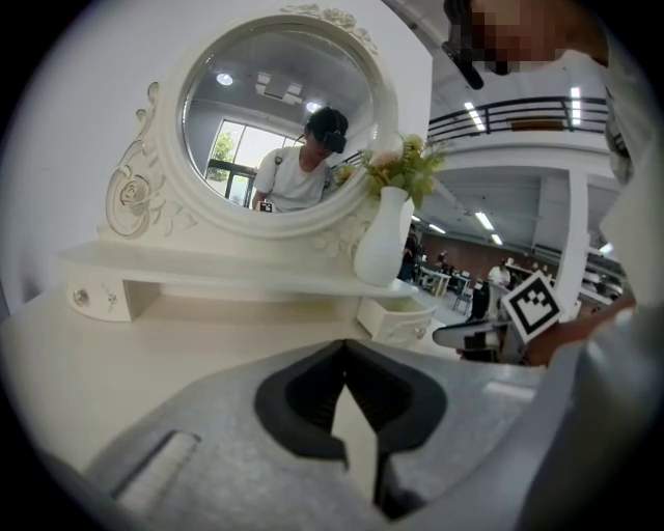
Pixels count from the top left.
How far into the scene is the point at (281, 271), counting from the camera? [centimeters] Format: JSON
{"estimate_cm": 30.0}
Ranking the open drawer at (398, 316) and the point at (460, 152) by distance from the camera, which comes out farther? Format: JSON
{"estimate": "point at (460, 152)"}
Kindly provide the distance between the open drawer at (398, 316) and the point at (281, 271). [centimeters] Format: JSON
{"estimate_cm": 24.6}
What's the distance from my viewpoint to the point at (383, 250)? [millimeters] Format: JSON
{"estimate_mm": 311}
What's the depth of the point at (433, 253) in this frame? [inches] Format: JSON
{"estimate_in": 205.8}
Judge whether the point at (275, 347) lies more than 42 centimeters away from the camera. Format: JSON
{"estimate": false}
